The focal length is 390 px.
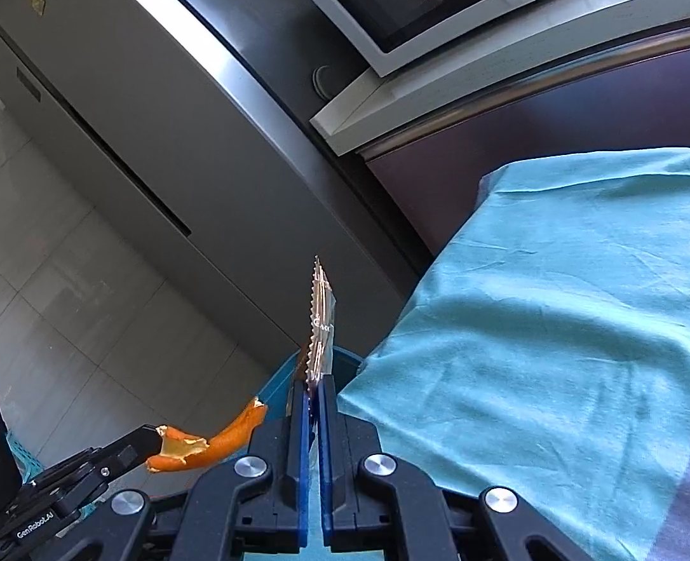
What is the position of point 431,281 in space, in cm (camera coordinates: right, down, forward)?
(7.0, 0.0, 31.1)

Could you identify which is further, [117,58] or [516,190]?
[117,58]

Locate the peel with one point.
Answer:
(216,439)

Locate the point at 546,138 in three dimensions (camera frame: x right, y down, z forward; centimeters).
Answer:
(28.5, -19.8, 46.8)

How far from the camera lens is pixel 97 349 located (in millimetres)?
1154

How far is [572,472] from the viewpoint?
141 millimetres

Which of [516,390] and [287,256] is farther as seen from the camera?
[287,256]

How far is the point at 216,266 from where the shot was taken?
1051 mm

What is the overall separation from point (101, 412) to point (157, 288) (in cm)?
51.2

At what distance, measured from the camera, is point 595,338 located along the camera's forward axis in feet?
0.59

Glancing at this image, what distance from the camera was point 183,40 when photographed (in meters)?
0.51

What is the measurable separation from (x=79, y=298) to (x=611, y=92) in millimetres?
1502

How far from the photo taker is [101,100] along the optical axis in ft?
2.26

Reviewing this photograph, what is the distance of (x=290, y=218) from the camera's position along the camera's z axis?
0.74m

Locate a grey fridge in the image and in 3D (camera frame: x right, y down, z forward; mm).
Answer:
(128, 65), at (-399, -417, 577)

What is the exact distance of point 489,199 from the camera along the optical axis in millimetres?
336

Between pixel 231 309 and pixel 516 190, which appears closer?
pixel 516 190

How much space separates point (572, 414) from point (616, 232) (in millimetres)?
131

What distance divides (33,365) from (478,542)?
143.0cm

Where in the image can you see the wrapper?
(321, 322)
